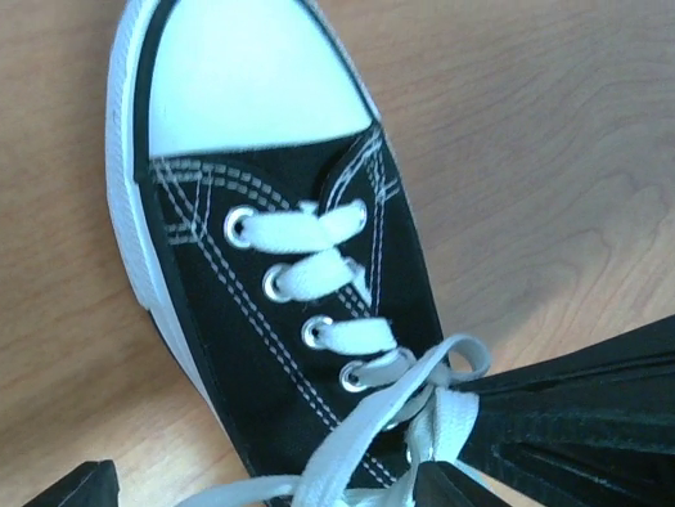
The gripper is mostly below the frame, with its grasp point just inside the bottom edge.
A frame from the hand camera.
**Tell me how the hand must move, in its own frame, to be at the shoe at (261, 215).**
left 0.002 metres, up 0.042 metres and forward 0.045 metres

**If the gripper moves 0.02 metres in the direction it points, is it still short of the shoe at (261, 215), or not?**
yes

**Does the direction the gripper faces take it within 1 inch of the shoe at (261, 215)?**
no

